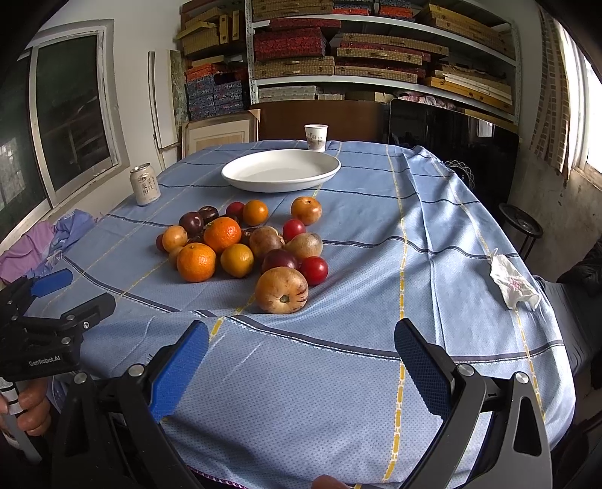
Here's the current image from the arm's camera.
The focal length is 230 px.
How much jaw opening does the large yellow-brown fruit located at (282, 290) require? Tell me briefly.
Close to 1.8 in.
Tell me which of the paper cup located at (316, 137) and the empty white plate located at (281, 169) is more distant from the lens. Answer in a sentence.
The paper cup is more distant.
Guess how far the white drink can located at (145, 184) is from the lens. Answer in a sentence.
It's about 16.5 in away.
